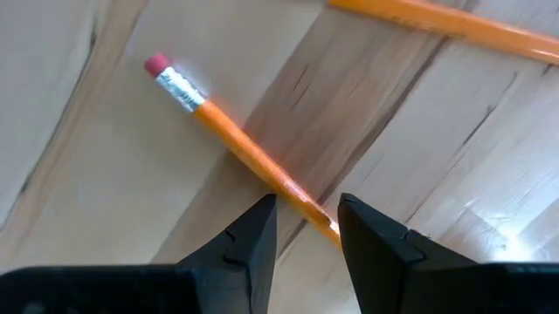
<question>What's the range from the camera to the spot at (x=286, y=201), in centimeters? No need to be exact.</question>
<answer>11 cm.</answer>
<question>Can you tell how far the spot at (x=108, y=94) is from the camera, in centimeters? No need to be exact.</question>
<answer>9 cm.</answer>
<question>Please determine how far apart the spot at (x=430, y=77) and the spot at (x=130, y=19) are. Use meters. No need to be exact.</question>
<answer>0.10 m.</answer>
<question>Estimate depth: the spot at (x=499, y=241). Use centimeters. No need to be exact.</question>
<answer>13 cm.</answer>
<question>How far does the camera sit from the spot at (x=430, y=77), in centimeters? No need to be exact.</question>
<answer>10 cm.</answer>
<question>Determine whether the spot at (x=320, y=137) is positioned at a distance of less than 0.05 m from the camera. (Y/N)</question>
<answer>N.</answer>
